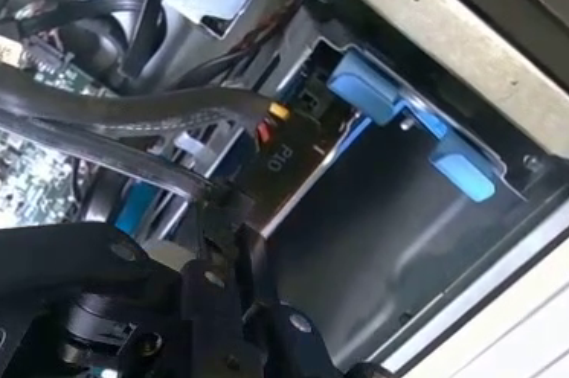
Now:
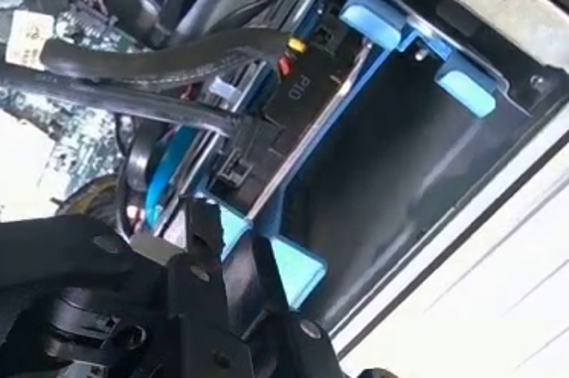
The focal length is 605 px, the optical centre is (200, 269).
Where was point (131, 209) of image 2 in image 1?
hidden
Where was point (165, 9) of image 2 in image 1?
[130, 54]
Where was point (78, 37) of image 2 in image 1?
[30, 72]
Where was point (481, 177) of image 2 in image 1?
[471, 262]
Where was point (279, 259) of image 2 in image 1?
hidden
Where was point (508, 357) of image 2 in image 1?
out of view
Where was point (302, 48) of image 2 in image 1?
[285, 114]
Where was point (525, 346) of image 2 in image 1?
out of view
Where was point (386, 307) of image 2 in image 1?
out of view
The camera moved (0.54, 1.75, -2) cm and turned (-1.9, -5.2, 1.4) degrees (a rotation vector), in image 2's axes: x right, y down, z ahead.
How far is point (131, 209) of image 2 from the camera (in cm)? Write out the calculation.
Match in image 1: hidden, so can't triangulate
Depth ~ 26.6 cm
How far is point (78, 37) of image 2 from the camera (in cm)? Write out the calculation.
Match in image 1: (30, 72)
Lens distortion: small
With the camera's turn undone = (30, 72) rotated by (1.9, 5.2, -1.4) degrees = (81, 58)
Parallax in y = 58 - 37 = 21 px
Pixels from centre = 58 - 269 = -211 px
Depth = (focal length * move down - pixels from centre * move ahead) / parallax = (605 * 1.75 - (-211) * (-2)) / 21 = (1058.75 - 422) / 21 = 636.75 / 21 = 30.3 cm
